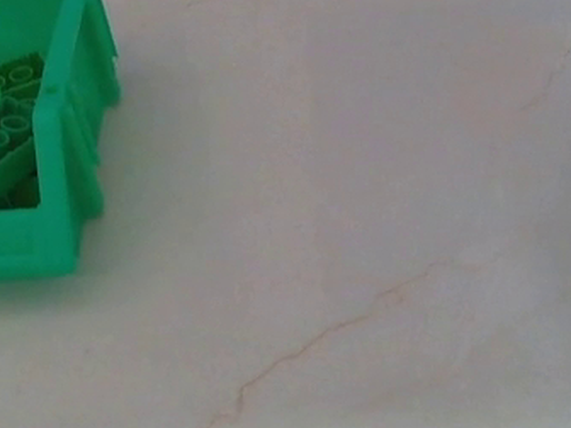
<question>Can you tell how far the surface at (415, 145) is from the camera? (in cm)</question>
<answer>35.7 cm.</answer>
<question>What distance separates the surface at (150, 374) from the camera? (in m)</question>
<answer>Roughly 0.276 m from the viewpoint.</answer>
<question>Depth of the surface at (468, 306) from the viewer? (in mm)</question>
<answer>I'd estimate 287 mm.</answer>
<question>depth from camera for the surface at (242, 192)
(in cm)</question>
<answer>It's 34.2 cm away.</answer>
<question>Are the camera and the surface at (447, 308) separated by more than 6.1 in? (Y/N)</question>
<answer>Y</answer>
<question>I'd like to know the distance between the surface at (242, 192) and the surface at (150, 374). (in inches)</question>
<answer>Estimated: 4.2 in.</answer>
